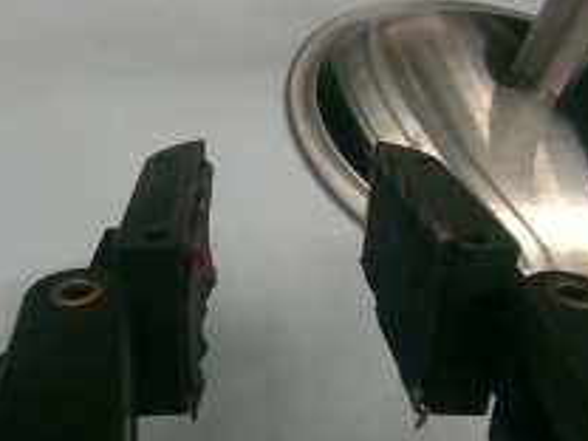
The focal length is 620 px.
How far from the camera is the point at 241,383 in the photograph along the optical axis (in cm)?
13.2

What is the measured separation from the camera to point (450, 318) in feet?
0.25

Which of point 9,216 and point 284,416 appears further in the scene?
point 9,216

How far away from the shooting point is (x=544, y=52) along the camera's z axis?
0.588 feet

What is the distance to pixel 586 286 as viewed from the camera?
0.241 feet

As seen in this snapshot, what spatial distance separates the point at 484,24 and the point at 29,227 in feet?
0.59

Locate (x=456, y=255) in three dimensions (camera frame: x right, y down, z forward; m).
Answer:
(0.018, 0.004, 0.073)

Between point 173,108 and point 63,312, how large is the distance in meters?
0.13

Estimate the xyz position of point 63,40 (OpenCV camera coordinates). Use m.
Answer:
(-0.079, -0.061, 0.199)

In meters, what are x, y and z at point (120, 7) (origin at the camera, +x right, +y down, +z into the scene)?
(-0.065, -0.079, 0.218)

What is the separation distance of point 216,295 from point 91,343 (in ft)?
0.28

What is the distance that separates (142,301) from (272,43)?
16.2 cm

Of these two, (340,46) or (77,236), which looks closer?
(77,236)

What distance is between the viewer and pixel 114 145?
0.563 ft

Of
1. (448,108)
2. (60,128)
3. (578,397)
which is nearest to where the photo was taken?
(578,397)

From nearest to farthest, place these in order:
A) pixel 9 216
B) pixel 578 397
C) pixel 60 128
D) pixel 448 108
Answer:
pixel 578 397
pixel 9 216
pixel 60 128
pixel 448 108

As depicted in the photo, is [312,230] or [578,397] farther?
[312,230]

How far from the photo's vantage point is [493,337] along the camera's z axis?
0.08 metres

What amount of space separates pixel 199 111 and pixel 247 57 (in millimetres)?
34

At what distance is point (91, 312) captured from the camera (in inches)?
2.54

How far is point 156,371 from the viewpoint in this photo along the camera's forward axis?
76mm

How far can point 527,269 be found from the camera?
0.547ft
